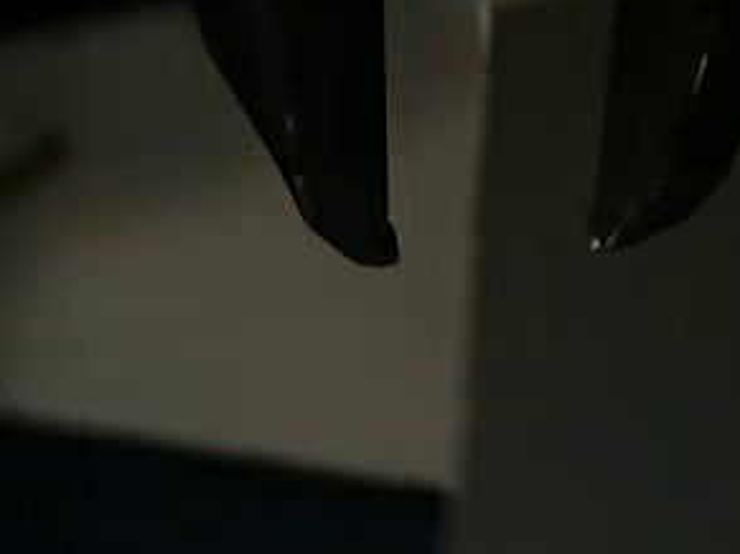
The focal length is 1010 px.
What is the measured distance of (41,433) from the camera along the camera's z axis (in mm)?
1025

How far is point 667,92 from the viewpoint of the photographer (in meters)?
0.084

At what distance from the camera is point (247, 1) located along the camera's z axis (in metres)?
0.075

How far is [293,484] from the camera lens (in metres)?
1.011

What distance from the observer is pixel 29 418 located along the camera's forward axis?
1.020m

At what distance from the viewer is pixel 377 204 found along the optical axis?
0.101 m

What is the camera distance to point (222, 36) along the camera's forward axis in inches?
3.14
